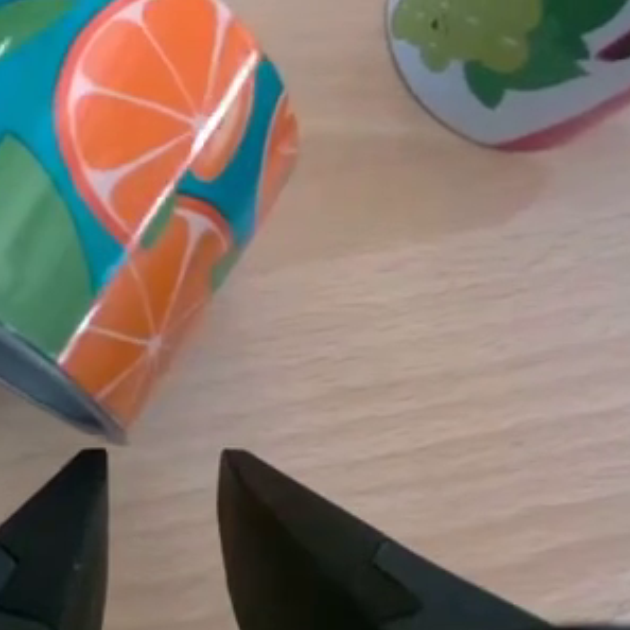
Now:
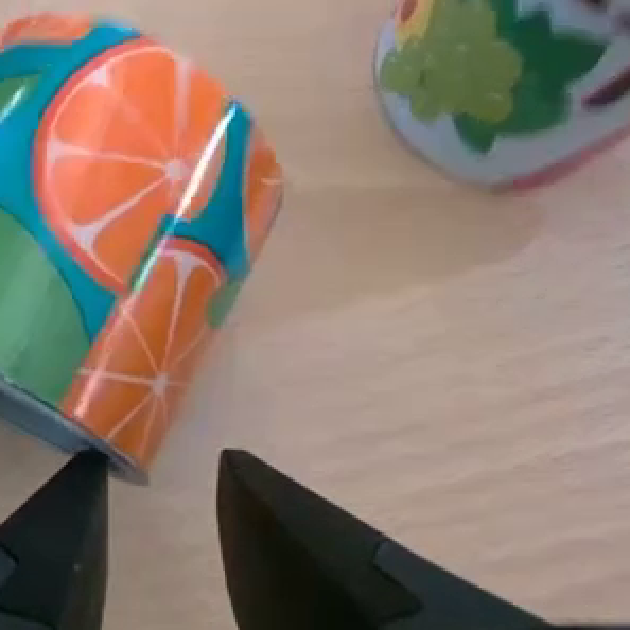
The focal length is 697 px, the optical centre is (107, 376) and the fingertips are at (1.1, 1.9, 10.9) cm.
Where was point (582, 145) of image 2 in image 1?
[597, 100]
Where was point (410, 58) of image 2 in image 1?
[423, 3]
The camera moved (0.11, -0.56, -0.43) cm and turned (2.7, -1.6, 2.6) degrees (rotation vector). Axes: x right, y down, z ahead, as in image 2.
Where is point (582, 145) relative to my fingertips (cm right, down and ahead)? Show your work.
In image 1: (597, 100)
Lens distortion: small
With the camera's turn undone = (597, 100) rotated by (-2.7, 1.6, -2.6) degrees = (605, 110)
Disparity in y = 110 − 145 = -35 px
Pixels from centre = 110 − 376 = -266 px
Depth = (focal length × move down − pixels from centre × move ahead) ÷ disparity = (697 × (-0.56) − (-266) × (-0.43)) ÷ (-35) = (-390.32 − 114.38) ÷ (-35) = -504.7 ÷ (-35) = 14.4 cm
Right of the camera ≈ 10.0 cm
Down from the camera ≈ -4.9 cm
Offset = (right, down, depth) − fingertips = (10.0, -4.9, 14.4) − (1.1, 1.9, 10.9) = (8.9, -6.8, 3.5) cm
Would the fingertips close on that exact spot? no
